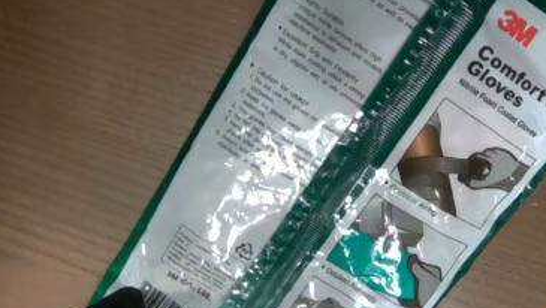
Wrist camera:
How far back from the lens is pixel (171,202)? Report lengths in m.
0.233 m
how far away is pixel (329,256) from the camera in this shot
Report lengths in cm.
22.1 cm
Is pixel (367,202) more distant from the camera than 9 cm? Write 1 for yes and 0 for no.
1
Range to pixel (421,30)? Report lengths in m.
0.187 m
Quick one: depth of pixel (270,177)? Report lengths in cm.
21.9 cm
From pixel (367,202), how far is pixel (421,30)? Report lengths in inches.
3.0 in
